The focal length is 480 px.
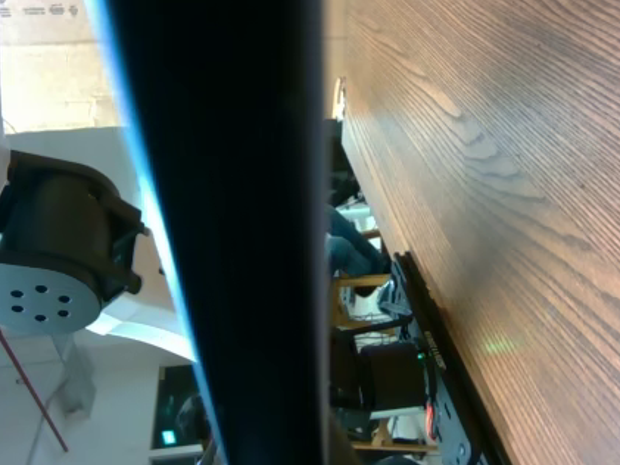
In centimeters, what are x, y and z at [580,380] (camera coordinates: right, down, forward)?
(16.3, 8.9, 29.0)

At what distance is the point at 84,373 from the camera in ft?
14.44

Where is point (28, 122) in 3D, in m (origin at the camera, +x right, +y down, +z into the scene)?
(-0.487, -0.190, 0.807)

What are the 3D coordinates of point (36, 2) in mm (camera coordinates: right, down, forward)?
(-417, -351, 707)

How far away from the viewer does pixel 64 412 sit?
13.445 feet

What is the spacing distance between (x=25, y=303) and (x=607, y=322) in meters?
0.32

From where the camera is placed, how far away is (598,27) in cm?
25.1

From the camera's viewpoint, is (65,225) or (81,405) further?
(81,405)

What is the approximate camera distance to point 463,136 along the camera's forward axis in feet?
1.37

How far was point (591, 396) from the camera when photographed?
28.1cm

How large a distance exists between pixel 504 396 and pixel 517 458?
1.78 inches

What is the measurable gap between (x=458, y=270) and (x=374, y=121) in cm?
31.7

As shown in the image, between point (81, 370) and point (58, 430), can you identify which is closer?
point (58, 430)

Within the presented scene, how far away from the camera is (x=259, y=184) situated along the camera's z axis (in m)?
0.04

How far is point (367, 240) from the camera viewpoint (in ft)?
6.80

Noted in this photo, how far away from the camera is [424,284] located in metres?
0.54

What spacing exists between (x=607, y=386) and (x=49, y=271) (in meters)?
0.31

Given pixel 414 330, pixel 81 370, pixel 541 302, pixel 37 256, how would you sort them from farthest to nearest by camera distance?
pixel 81 370, pixel 414 330, pixel 541 302, pixel 37 256

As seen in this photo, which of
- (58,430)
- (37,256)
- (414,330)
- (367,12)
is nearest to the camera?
(37,256)

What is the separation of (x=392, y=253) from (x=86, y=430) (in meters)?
4.27

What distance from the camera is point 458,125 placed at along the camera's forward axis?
1.385 ft

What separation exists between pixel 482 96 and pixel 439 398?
10.60 inches

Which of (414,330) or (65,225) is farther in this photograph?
(414,330)
